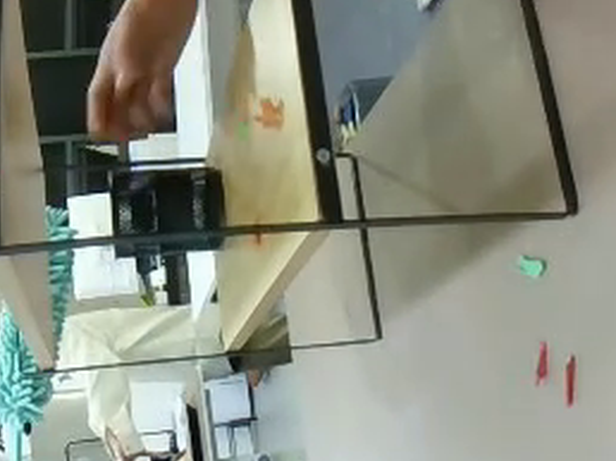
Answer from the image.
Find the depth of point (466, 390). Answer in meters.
The z-distance from the camera to point (466, 390) is 0.67 m.
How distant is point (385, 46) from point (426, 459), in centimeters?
The distance from point (426, 459) to point (385, 46) is 197 cm.
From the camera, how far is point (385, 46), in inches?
The estimated depth of point (385, 46) from the camera is 101 in.
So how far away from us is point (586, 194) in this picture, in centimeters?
Looking through the camera, point (586, 194) is about 49 cm away.
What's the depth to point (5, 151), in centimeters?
Point (5, 151) has a depth from the camera of 46 cm.
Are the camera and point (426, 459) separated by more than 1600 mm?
No
